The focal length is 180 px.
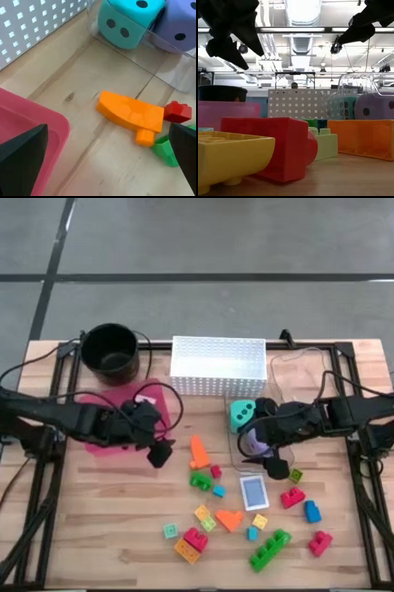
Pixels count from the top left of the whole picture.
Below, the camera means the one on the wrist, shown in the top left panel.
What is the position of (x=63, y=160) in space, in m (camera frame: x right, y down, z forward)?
(-0.047, 0.086, 0.237)

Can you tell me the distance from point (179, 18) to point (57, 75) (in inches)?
8.28

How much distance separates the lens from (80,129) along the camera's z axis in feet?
0.843

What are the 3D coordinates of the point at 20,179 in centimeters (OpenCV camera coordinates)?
(-3.3, 3.5, 7.3)

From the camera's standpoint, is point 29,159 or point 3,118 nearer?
point 29,159

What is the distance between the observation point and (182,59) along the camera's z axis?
254 millimetres

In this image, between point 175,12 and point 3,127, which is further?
point 175,12

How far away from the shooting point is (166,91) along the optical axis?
30.8 cm

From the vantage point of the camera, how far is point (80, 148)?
0.811ft

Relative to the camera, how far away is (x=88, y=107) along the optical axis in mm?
272

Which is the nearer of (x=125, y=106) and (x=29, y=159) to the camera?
(x=29, y=159)

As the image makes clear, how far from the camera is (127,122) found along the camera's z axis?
0.250m

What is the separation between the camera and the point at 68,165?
236 mm

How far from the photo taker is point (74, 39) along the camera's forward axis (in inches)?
12.42

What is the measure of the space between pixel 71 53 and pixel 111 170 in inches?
7.77

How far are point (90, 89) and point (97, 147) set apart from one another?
0.092 meters
